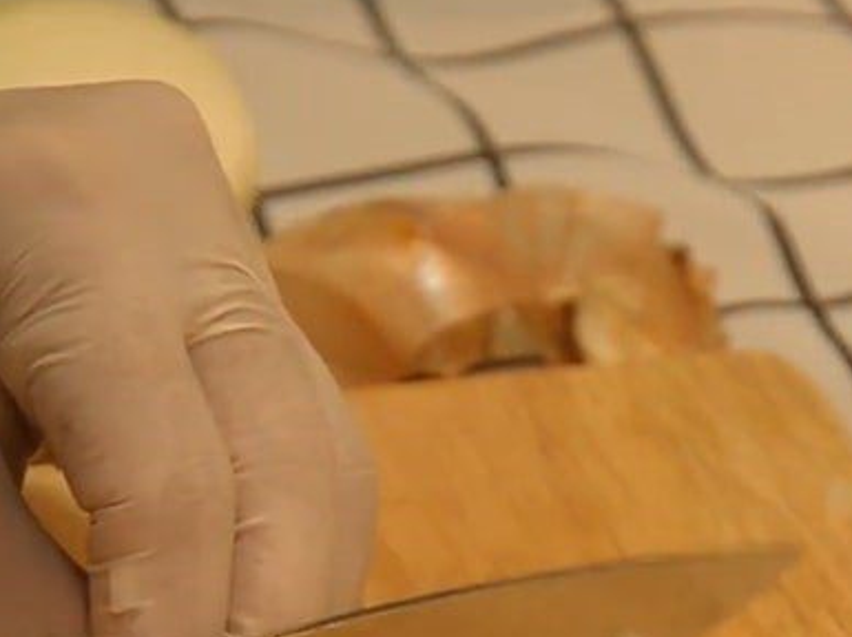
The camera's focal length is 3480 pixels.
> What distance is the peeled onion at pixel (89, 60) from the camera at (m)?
0.718 m
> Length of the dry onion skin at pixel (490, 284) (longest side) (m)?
0.089 m
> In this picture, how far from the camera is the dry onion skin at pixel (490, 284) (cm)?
71.3 cm
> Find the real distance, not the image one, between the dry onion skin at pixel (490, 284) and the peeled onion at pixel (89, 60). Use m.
0.095 m
